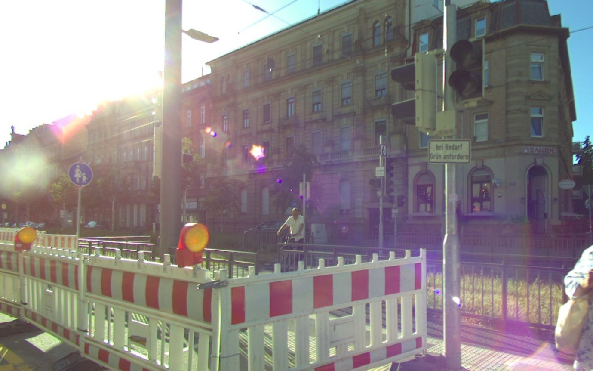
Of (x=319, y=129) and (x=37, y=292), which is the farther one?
(x=319, y=129)

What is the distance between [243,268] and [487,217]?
1985cm

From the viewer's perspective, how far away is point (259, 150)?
43.7 meters

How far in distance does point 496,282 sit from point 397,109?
637cm

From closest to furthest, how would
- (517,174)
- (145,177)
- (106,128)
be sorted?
(517,174), (145,177), (106,128)

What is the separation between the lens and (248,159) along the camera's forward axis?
4473cm

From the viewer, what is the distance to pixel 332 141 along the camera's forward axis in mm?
36947

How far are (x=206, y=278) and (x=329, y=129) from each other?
27.9 metres

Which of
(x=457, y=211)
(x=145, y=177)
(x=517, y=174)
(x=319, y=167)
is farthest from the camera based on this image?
(x=145, y=177)

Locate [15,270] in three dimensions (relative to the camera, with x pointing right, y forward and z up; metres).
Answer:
(-3.77, 5.96, -1.12)

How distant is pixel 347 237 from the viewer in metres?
34.8

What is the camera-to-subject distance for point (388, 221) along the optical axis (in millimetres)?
32926

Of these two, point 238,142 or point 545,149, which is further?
point 238,142

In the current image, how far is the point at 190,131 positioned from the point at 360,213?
27.2m

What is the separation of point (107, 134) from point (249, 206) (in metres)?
37.7

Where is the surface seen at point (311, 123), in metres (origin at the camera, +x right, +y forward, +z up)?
(1.40, 38.53, 5.36)

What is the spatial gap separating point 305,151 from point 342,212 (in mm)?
6280

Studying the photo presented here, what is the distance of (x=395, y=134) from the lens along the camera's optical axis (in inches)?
1247

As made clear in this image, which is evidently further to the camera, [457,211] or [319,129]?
[319,129]

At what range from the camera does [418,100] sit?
4.19 meters

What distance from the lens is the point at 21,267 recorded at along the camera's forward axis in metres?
5.69

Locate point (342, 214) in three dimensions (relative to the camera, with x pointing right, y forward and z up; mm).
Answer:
(3931, 36005, -2433)

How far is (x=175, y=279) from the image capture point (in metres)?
10.4
